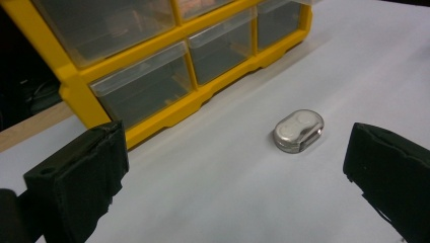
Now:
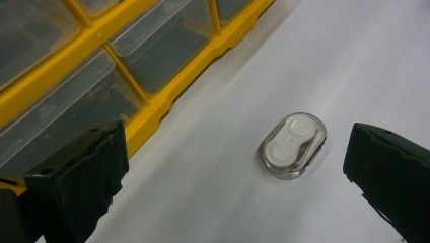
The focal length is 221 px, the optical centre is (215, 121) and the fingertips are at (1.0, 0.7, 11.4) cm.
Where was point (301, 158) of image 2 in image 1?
[302, 138]
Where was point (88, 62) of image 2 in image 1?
[172, 46]
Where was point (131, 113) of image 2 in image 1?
[182, 94]
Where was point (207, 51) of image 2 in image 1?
[244, 64]
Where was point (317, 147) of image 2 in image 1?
[314, 131]
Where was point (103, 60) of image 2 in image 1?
[181, 47]
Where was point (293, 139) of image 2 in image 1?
[298, 125]
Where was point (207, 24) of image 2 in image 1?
[248, 47]
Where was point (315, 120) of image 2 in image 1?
[317, 116]
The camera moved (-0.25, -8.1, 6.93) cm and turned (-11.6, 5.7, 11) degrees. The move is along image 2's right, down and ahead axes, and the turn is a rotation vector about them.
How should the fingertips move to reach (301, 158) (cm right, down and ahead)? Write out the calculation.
In image 1: (302, 138)
Lens distortion: small
With the camera's turn undone = (302, 138) rotated by (11.6, -5.7, -11) degrees = (276, 79)
Disparity in y = 79 − 158 = -79 px
Pixels from centre = 79 − 121 = -42 px
Depth = (focal length × move down − pixels from centre × move ahead) / disparity = (221 × (-8.1) − (-42) × 6.93) / (-79) = (-1790.1 − (-291.06)) / (-79) = -1499.04 / (-79) = 19.0 cm
Right of the camera = (x − centre x) × depth / focal length = (301 − 215) × 19.0 / 221 = 7.4 cm
Down from the camera = (y − centre y) × depth / focal length = (158 − 121) × 19.0 / 221 = 3.2 cm
Offset = (right, down, depth) − fingertips = (7.4, 3.2, 19.0) − (1.0, 0.7, 11.4) = (6.4, 2.5, 7.6) cm
If I closed now, would that point be between the fingertips? no
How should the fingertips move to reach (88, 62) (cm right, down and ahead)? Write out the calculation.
In image 1: (172, 46)
Lens distortion: small
With the camera's turn undone = (172, 46) rotated by (11.6, -5.7, -11) degrees = (123, 2)
Disparity in y = 2 − 62 = -60 px
Pixels from centre = 2 − 121 = -119 px
Depth = (focal length × move down − pixels from centre × move ahead) / disparity = (221 × (-8.1) − (-119) × 6.93) / (-60) = (-1790.1 − (-824.67)) / (-60) = -965.43 / (-60) = 16.1 cm
Right of the camera = (x − centre x) × depth / focal length = (88 − 215) × 16.1 / 221 = -9.3 cm
Down from the camera = (y − centre y) × depth / focal length = (62 − 121) × 16.1 / 221 = -4.3 cm
Offset = (right, down, depth) − fingertips = (-9.3, -4.3, 16.1) − (1.0, 0.7, 11.4) = (-10.3, -5.0, 4.7) cm
If I closed now, would that point be between the fingertips? no
